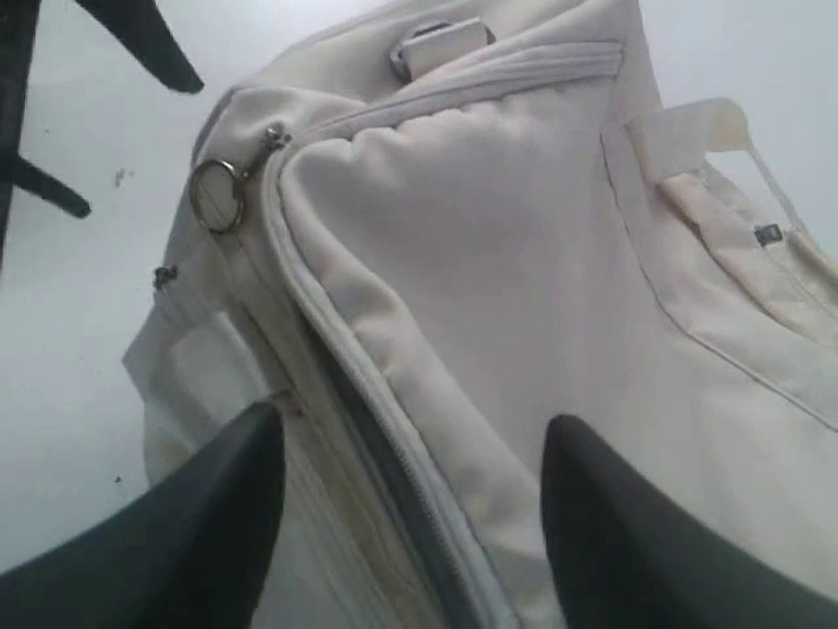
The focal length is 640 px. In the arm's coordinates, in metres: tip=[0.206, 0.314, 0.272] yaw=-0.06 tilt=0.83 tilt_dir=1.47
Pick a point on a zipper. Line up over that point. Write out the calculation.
Zipper: at (392, 485)
Spot straight below the gripper: (397, 516)
Gap right in the picture: about -0.001 m
Gap up in the picture: about 0.008 m
Picture right, in the arm's axes = (cos(yaw), sin(yaw)) = (cos(-0.06), sin(-0.06)) = (0.998, -0.060)
Picture up, in the arm's axes = (-sin(yaw), cos(yaw)) = (0.060, 0.998)
Move = gap right * picture right + gap up * picture up = -0.001 * (0.998, -0.060) + 0.008 * (0.060, 0.998) = (-0.001, 0.008) m
Target = tip + move = (0.206, 0.314) + (-0.001, 0.008) = (0.205, 0.322) m
Distance to move = sqrt((-0.001)^2 + 0.008^2) = 0.008 m
Lined up before the move (within 0.02 m)? 0.008 < 0.02, so yes
